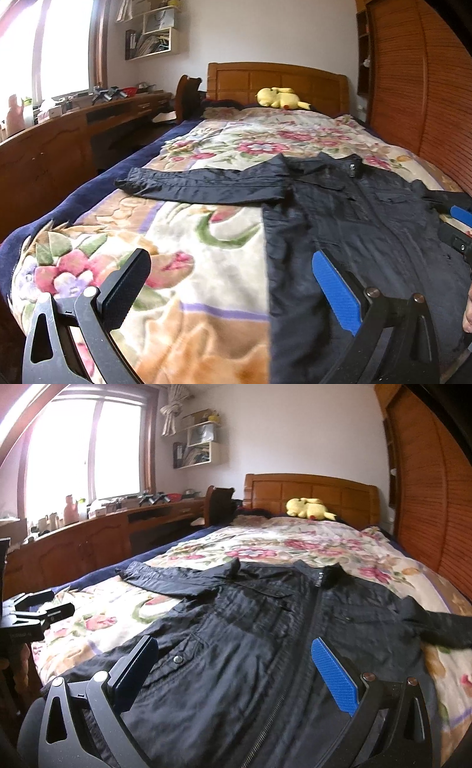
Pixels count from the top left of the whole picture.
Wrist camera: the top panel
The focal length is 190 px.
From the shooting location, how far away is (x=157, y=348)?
121 mm

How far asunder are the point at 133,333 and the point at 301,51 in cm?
213.4

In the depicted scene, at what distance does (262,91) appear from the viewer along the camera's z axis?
147.0cm

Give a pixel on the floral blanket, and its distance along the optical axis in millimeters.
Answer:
[203, 237], 297 millimeters

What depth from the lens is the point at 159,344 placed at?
0.417 feet

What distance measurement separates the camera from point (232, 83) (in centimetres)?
159.7

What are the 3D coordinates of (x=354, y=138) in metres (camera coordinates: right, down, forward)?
(0.695, -0.318, 0.950)

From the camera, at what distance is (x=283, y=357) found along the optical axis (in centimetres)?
12.1

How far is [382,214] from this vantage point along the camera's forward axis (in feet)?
1.099

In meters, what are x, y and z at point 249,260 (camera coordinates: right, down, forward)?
(0.019, 0.095, 0.256)

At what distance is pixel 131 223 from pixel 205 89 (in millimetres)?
1735

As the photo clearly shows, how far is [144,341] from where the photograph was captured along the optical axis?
0.127m

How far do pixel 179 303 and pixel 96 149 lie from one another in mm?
1186

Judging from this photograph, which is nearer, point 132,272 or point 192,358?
point 132,272

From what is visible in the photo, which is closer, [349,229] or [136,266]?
[136,266]

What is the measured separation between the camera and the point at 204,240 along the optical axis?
0.289 metres

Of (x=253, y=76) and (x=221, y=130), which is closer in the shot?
(x=221, y=130)

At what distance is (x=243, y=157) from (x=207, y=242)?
392 millimetres
